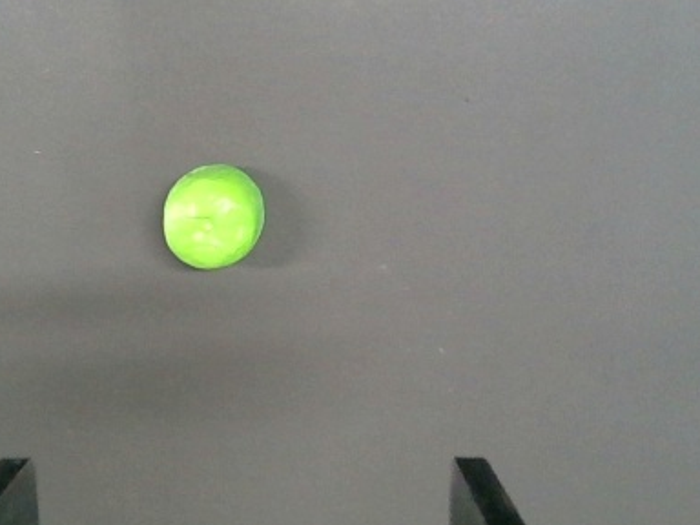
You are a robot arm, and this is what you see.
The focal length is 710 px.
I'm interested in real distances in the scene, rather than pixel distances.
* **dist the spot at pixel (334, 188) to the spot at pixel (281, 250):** 0.066 meters
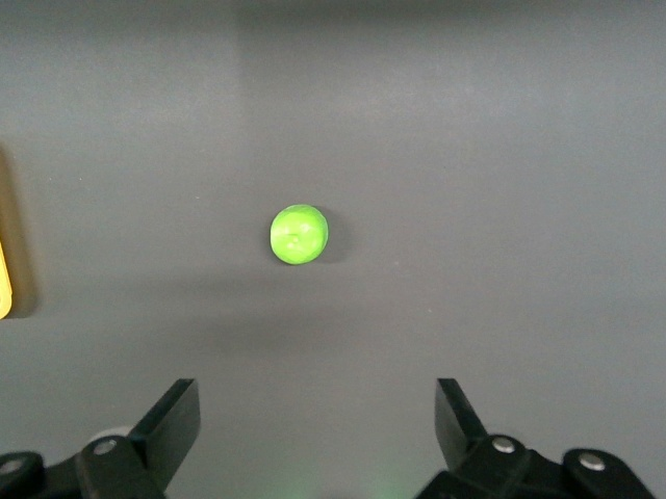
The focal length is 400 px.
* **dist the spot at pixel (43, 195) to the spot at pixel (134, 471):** 0.604 meters
